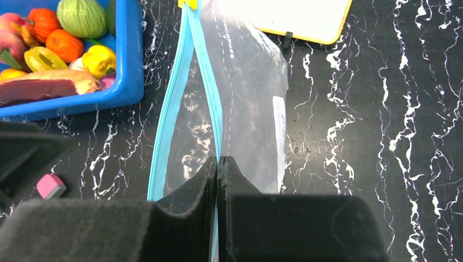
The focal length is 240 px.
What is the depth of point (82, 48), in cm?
54.8
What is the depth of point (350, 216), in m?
0.032
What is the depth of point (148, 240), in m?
0.041
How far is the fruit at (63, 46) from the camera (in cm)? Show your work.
Physical size ≈ 5.4 cm
Opposite edges: (57, 54), (72, 36)
Size in the image = sqrt((72 - 57)^2 + (54 - 36)^2) = 23 px
Distance from the camera = focal length * physical size / size in the image = 240 * 5.4 / 23 = 56.3 cm
